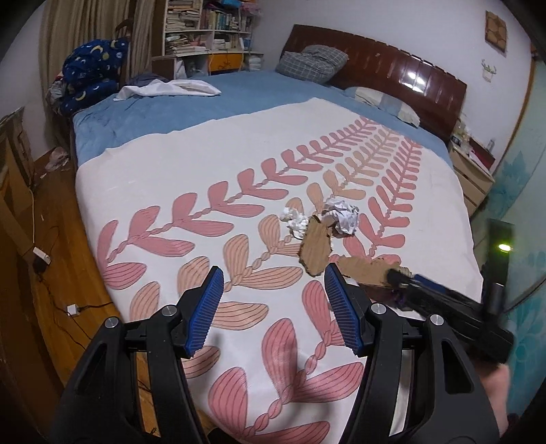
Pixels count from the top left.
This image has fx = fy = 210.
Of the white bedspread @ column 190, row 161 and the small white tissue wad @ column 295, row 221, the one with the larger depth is the white bedspread.
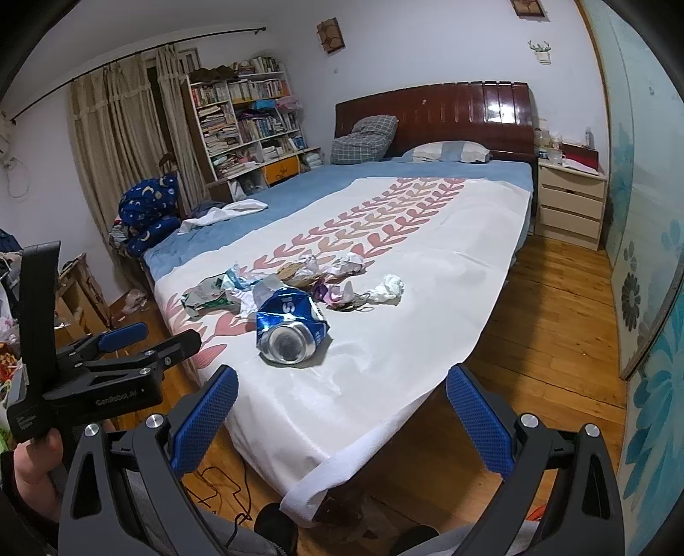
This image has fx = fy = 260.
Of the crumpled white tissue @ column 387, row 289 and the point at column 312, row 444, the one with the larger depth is the crumpled white tissue @ column 387, row 289.
